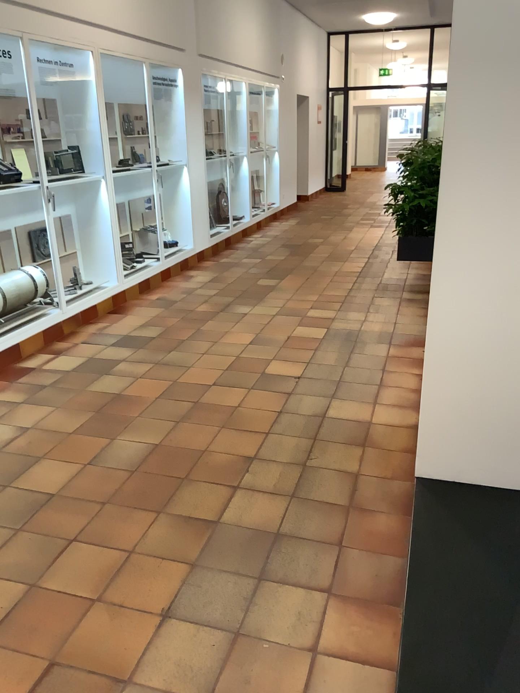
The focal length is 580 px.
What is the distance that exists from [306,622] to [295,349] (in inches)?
93.6

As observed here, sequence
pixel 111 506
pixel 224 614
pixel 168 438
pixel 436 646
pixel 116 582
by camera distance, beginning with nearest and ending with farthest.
1. pixel 436 646
2. pixel 224 614
3. pixel 116 582
4. pixel 111 506
5. pixel 168 438

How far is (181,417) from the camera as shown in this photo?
3143mm

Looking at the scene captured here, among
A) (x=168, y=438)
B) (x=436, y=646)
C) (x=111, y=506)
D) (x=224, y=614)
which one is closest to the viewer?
(x=436, y=646)

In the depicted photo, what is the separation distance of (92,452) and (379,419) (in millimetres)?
1488

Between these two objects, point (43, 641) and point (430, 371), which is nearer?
point (43, 641)

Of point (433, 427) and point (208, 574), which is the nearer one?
point (208, 574)

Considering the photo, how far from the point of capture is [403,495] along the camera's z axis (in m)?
2.46

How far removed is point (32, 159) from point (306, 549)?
11.7 ft

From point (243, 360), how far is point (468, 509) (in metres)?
1.90

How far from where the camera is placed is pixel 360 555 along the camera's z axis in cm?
211

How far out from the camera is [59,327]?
178 inches

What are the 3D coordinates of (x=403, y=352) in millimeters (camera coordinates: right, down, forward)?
(995, 90, 3963)

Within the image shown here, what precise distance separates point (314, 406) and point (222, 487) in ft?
2.93

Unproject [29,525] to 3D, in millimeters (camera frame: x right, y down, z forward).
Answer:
(-914, 744, 2299)

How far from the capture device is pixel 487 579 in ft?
6.49

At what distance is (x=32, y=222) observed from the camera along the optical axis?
4.55 m

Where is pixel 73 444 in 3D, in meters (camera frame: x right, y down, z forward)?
(-0.94, 0.53, 2.90)

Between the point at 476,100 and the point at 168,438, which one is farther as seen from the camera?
the point at 168,438

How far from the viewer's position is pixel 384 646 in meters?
1.74

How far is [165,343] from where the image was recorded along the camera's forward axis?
166 inches

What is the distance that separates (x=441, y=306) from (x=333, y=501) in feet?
3.02

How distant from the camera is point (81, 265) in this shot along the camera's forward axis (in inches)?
196
